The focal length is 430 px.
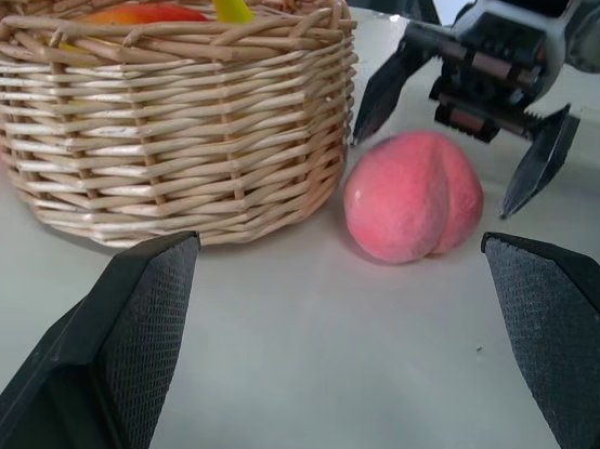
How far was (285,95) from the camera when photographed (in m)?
0.185

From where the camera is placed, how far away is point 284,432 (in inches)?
5.90

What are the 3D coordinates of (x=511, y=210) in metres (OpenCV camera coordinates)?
(0.092, -0.006, 0.185)

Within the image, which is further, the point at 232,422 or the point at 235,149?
the point at 235,149

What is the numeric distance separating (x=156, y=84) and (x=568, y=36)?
202mm

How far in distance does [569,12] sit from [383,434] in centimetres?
20.6

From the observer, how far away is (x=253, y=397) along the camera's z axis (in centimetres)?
15.9

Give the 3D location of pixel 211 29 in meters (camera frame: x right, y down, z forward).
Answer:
(-0.034, -0.076, 0.163)

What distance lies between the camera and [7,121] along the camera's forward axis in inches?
7.03

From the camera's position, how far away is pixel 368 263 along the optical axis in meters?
0.224

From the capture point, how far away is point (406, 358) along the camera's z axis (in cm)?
17.9

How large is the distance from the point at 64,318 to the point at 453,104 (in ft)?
0.754

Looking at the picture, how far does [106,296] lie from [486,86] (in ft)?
0.736

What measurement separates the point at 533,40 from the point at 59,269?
254 millimetres

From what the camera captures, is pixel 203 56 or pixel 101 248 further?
pixel 101 248

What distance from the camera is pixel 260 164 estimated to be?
19.6 cm

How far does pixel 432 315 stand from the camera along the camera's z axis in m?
0.199

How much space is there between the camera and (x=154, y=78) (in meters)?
0.160

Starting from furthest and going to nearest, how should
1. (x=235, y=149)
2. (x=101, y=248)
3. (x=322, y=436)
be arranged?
(x=101, y=248) > (x=235, y=149) > (x=322, y=436)

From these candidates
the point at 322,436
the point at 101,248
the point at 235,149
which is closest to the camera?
the point at 322,436

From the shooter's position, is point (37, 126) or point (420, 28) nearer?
point (37, 126)

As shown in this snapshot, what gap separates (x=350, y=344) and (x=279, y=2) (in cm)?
22.8

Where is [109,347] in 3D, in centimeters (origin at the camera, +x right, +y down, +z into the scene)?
(-2.7, 1.8, 6.1)
